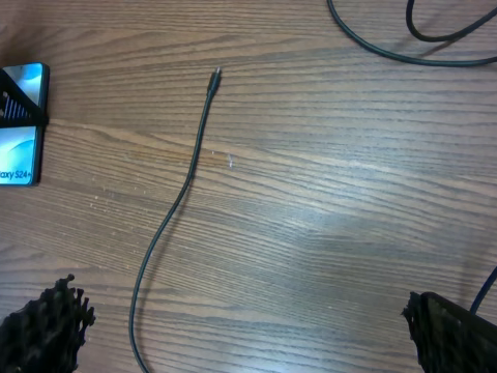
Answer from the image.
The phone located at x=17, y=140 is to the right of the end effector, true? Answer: no
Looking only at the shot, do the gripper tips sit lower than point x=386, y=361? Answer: No.
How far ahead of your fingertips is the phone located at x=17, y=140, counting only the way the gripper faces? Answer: The phone located at x=17, y=140 lies ahead of the gripper tips, along the gripper axis, by 12.8 inches.
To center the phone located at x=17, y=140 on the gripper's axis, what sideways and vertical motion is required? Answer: The in-plane displacement from the gripper axis to the phone located at x=17, y=140 amounts to 11.6 inches left and 2.0 inches down.
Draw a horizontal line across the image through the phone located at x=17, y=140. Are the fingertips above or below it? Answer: In the image, the fingertips are below the phone located at x=17, y=140.
